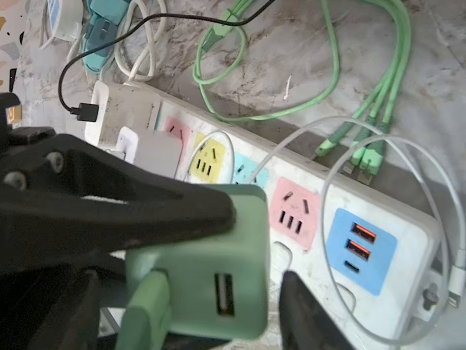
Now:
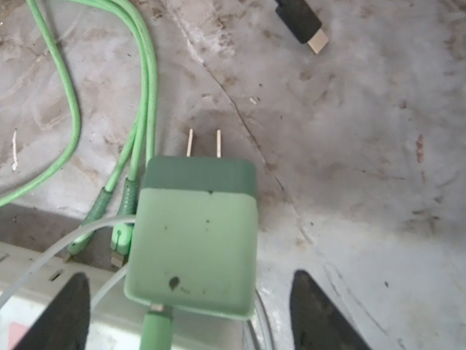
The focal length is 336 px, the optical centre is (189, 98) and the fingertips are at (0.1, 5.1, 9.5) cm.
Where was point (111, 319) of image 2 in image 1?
[346, 188]
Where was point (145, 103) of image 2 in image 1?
[395, 69]
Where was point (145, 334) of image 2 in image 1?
[370, 202]
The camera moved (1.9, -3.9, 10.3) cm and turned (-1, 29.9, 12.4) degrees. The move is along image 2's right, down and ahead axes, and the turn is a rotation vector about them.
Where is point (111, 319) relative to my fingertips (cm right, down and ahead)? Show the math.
Match in image 1: (346, 188)
Lens distortion: small
Corrected for the turn = (346, 188) rotated by (1, -29.9, -12.4) degrees = (175, 159)
Parallax in y = 159 - 319 = -160 px
Pixels from centre = 159 - 98 = 61 px
Depth = (focal length · move down - pixels from centre · move ahead) / parallax = (336 · (-3.9) - 61 · 10.3) / (-160) = (-1310.4 - 628.3) / (-160) = -1938.7 / (-160) = 12.1 cm
Right of the camera ≈ -2.8 cm
Down from the camera ≈ 7.4 cm
From the fingertips = (right, down, depth) - fingertips = (-2.8, 7.4, 12.1) - (0.1, 5.1, 9.5) = (-2.9, 2.3, 2.6) cm
Between the fingers? no
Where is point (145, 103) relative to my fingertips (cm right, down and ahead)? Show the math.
Match in image 1: (395, 69)
Lens distortion: small
Corrected for the turn = (395, 69) rotated by (1, -29.9, -12.4) degrees = (190, 48)
Parallax in y = 48 - 103 = -55 px
Pixels from centre = 48 - 98 = -50 px
Depth = (focal length · move down - pixels from centre · move ahead) / parallax = (336 · (-3.9) - (-50) · 10.3) / (-55) = (-1310.4 - (-515)) / (-55) = -795.4 / (-55) = 14.5 cm
Right of the camera = (x - centre x) · depth / focal length = (145 - 189) · 14.5 / 336 = -1.9 cm
Down from the camera = (y - centre y) · depth / focal length = (103 - 98) · 14.5 / 336 = 0.2 cm
From the fingertips = (right, down, depth) - fingertips = (-1.9, 0.2, 14.5) - (0.1, 5.1, 9.5) = (-2.0, -4.9, 5.0) cm
Between the fingers? no
